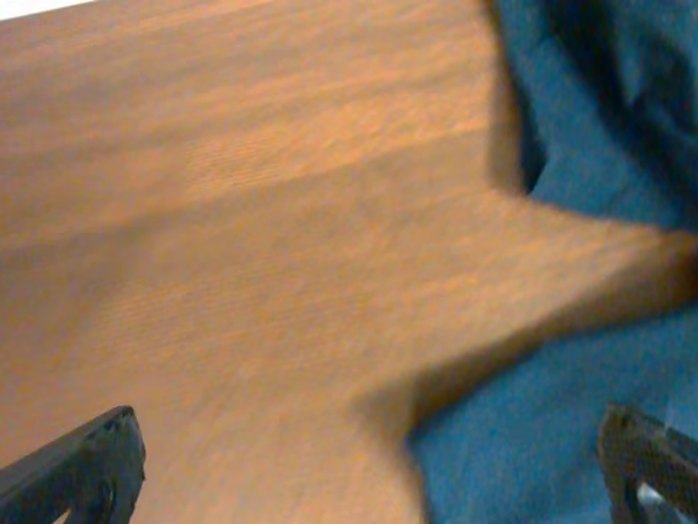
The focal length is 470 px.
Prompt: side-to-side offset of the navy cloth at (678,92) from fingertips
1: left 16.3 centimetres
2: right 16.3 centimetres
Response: 2

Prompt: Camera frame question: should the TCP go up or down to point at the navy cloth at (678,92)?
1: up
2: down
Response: 1

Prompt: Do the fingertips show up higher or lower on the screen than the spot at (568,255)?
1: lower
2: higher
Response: 1

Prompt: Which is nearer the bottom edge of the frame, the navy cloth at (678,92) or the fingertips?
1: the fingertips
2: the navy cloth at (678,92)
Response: 1

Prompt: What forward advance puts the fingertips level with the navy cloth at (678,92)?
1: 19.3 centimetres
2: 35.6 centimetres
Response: 1

